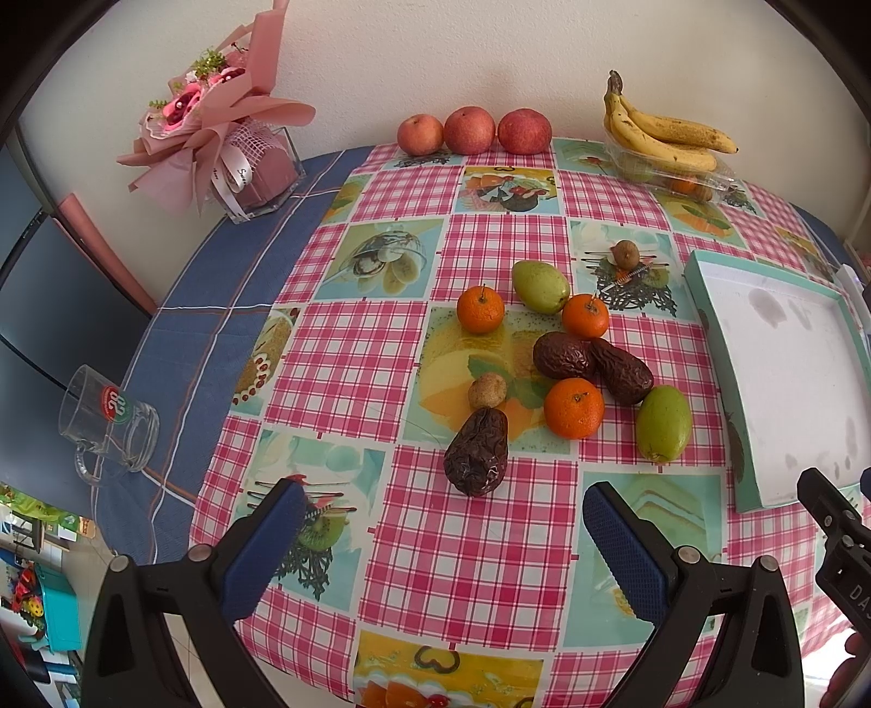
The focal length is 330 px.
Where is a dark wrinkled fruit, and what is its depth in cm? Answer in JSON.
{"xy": [476, 458], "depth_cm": 17.6}
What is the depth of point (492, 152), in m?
0.39
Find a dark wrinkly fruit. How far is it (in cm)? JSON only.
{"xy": [560, 355], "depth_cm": 19.9}
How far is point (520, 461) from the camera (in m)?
0.20
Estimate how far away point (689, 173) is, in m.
0.26
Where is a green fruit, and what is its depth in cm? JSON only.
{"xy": [663, 423], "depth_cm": 16.5}
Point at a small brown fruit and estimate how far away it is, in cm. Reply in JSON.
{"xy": [488, 389], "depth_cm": 20.7}
